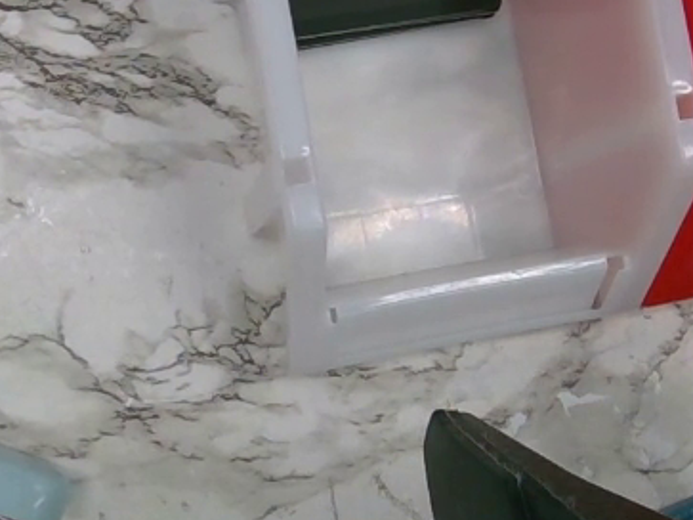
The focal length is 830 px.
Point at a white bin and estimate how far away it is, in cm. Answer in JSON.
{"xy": [487, 148], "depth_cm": 30.0}
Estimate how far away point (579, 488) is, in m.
0.104
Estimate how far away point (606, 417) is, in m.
0.305
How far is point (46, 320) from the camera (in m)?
0.288
